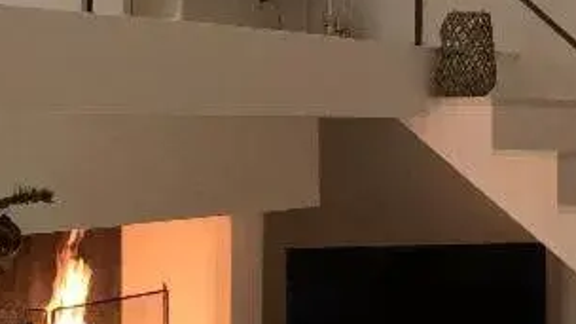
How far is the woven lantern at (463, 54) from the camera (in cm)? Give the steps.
Endpoints: (463, 10), (463, 99)
Physical span ≈ 29.5 cm
Span in the image = 99 − 10 = 89 px
Focal length ≈ 1590 px
Distance = focal length × physical span / span in the image = 1590 × 29.5 / 89 = 527.0 cm
